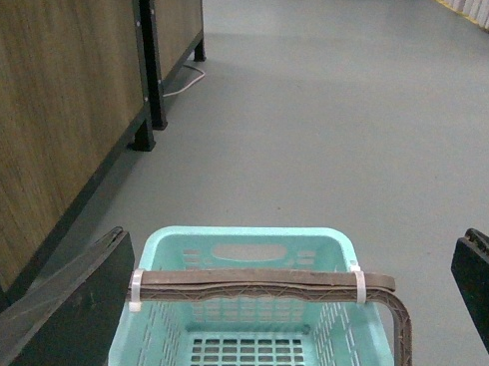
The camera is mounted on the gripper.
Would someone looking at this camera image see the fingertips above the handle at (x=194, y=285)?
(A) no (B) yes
(B)
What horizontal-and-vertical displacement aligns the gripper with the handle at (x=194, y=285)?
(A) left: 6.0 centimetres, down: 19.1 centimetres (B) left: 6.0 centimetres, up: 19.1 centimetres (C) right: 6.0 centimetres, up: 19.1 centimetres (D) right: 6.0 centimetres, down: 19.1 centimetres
(A)
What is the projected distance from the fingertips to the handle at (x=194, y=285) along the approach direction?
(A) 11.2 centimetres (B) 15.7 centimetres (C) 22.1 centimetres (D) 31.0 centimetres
(B)
